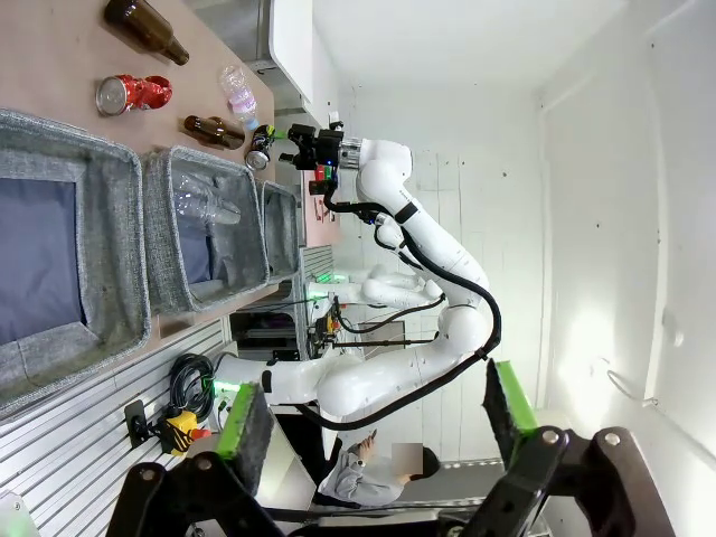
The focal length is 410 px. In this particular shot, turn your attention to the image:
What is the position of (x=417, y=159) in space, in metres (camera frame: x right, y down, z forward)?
(0.481, -0.929, 3.160)

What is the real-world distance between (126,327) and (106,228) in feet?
0.380

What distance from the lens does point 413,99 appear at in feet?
10.124

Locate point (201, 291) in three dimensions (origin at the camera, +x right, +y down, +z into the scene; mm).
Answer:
(-262, 28, 648)

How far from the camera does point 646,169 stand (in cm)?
183.2

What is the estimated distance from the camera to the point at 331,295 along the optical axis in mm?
2226

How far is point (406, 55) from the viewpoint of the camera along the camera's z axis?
100.64 inches

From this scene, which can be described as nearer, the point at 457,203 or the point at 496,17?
the point at 496,17

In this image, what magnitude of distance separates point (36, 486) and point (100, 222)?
385 millimetres

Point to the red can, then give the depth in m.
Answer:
[123,91], 0.395 m

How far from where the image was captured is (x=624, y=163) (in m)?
2.025

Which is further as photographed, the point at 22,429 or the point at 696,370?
the point at 696,370

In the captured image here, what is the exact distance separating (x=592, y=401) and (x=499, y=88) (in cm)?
256.7

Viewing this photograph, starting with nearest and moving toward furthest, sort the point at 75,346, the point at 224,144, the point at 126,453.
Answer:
the point at 75,346 → the point at 126,453 → the point at 224,144

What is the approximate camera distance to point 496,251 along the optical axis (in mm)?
3208

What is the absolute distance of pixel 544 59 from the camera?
2436 mm

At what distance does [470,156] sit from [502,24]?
1.211 meters

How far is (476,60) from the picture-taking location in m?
2.565
